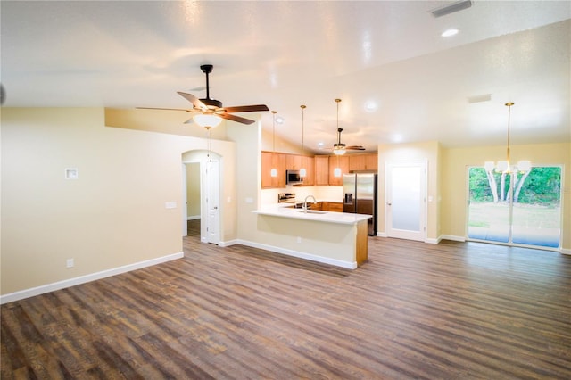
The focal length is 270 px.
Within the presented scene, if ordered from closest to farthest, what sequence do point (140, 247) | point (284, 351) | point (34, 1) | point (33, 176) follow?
point (34, 1), point (284, 351), point (33, 176), point (140, 247)

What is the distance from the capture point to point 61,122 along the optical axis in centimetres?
404

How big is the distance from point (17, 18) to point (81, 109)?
3.00 m

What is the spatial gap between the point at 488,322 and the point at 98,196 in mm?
5754

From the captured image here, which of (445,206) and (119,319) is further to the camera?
(445,206)

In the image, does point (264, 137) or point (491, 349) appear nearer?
point (491, 349)

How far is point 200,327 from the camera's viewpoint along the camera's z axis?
3.03m

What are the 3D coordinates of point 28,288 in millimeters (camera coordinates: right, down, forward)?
(-3663, 1408, 3857)

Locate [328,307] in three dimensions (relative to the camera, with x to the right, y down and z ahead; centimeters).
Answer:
(56, 151, 348)

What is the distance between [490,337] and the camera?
2.81m

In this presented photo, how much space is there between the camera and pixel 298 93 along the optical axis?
481 centimetres

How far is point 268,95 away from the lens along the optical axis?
4.71m

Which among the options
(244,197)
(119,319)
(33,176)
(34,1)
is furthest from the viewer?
(244,197)

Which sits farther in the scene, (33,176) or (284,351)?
(33,176)

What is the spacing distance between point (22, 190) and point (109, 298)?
6.31 feet

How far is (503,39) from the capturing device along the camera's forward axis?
2812 millimetres

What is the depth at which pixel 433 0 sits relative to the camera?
176 centimetres

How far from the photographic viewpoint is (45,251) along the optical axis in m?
3.99

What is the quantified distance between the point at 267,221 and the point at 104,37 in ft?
15.5

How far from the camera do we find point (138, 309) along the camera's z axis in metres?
3.44

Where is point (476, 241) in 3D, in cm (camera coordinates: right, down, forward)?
(499, 134, 705)

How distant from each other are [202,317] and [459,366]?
2.68 meters

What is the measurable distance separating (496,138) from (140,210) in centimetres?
776
